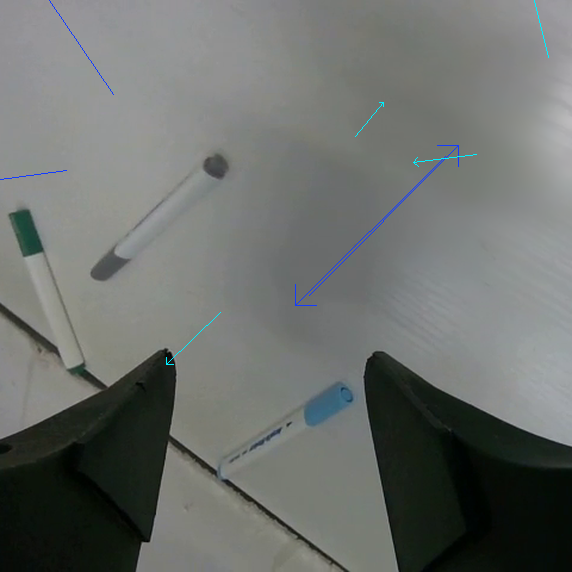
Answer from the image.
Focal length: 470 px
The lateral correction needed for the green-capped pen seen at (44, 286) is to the left.
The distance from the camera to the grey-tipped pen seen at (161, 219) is 26 cm.
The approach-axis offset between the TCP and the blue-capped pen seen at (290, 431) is 4 cm.
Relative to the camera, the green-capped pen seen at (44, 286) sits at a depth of 33 cm.
